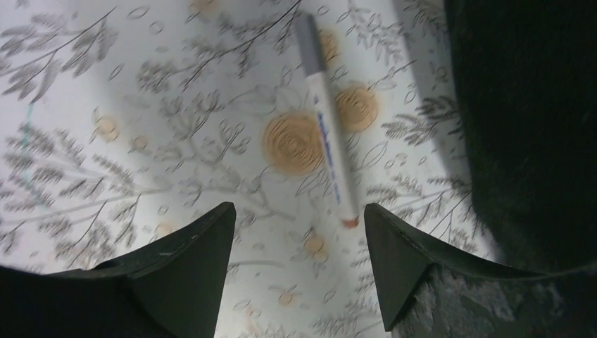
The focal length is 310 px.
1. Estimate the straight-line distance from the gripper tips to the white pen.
97 millimetres
